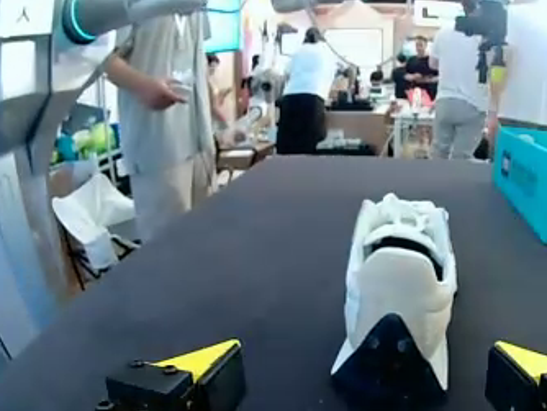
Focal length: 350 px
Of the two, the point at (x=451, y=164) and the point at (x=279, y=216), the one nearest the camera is the point at (x=279, y=216).
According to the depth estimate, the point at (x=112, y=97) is 86.5 inches from the camera.
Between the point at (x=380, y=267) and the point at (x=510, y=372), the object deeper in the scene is the point at (x=380, y=267).
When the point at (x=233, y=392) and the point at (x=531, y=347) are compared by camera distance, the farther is the point at (x=531, y=347).
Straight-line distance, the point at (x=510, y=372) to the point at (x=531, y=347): 9.5 inches.
